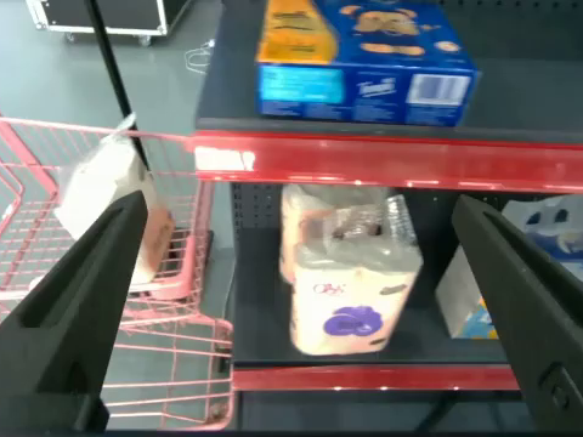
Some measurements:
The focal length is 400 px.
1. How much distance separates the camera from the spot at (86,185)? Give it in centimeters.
about 48.5 cm
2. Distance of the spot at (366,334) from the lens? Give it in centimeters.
about 55.2 cm
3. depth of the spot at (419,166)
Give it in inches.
about 12.0 in
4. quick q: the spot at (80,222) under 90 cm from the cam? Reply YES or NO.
YES
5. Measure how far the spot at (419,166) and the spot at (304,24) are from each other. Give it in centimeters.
about 14.3 cm
